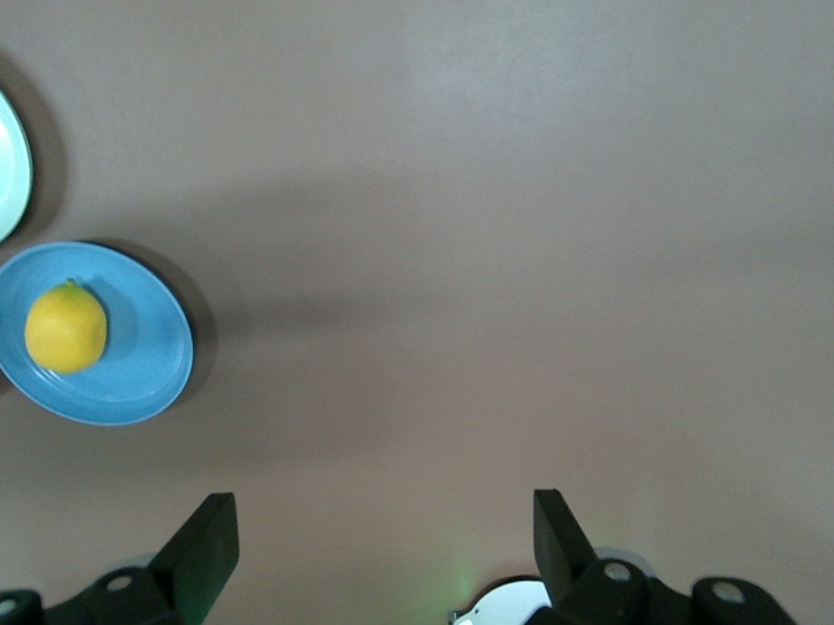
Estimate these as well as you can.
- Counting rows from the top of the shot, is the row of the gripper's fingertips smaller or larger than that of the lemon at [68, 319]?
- larger
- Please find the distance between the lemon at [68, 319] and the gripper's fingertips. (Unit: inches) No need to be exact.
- 17 in
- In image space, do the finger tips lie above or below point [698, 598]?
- above
